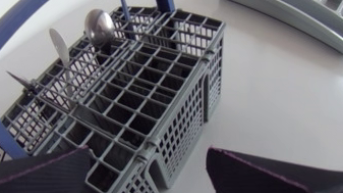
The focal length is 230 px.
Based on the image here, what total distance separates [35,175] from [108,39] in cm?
18.2

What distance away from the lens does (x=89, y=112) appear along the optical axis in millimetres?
179

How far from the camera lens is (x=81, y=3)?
0.60m

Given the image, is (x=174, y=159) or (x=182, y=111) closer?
(x=182, y=111)

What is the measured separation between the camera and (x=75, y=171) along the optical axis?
0.09 metres

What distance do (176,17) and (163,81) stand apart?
0.10 metres

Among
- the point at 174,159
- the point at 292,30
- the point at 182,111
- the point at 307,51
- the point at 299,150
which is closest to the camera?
the point at 182,111

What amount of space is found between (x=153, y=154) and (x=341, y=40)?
38.3cm

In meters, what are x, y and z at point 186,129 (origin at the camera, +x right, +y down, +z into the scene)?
(0.015, 0.031, 0.222)

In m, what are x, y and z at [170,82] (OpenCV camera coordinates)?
(-0.001, -0.012, 0.192)

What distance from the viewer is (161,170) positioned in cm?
19.7

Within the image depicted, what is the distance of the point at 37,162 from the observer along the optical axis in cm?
6.3

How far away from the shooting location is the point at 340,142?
245 millimetres

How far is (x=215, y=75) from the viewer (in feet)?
0.82

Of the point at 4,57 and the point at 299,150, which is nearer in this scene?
the point at 299,150

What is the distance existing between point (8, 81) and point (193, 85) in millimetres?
434

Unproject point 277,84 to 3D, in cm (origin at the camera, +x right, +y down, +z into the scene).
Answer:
(16.0, -1.8, 32.2)

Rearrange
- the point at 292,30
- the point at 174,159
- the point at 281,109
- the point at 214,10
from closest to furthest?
the point at 174,159, the point at 281,109, the point at 292,30, the point at 214,10

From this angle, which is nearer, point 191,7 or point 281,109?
point 281,109

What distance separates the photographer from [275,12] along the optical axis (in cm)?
41.9

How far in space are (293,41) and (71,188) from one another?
0.43m

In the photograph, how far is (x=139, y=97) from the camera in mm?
179

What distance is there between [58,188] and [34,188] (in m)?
0.02
